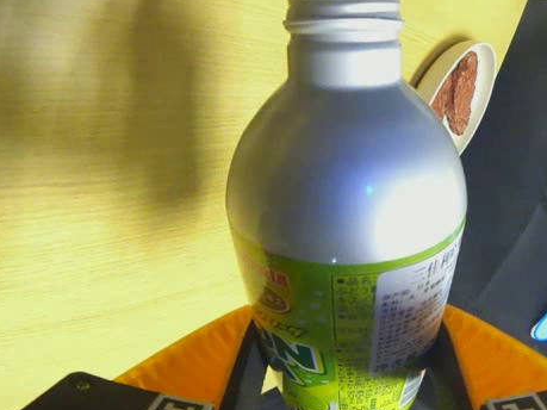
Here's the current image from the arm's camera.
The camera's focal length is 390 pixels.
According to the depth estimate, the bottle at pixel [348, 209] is eight centimetres from the camera.
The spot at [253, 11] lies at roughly twenty-two centimetres from the camera.
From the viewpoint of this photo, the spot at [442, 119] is forty-six centimetres away.
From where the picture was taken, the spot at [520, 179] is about sixty centimetres away.
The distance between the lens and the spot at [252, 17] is twenty-three centimetres.
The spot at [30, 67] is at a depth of seventeen centimetres.
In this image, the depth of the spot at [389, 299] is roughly nine centimetres.
